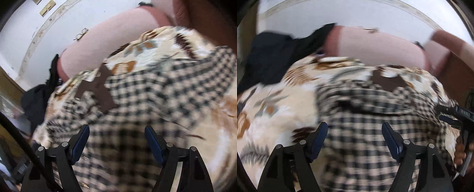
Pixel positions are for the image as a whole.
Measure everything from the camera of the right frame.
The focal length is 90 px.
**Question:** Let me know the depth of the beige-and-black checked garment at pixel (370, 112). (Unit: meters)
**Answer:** 0.247 m

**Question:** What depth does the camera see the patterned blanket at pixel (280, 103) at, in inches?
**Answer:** 8.7 in

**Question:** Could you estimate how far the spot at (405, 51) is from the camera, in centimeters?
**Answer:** 50.6 cm

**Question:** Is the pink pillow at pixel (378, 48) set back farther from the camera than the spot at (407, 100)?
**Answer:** Yes

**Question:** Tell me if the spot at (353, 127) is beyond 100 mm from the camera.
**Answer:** Yes

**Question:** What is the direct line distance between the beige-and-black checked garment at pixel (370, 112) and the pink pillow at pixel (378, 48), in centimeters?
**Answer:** 41.8 cm

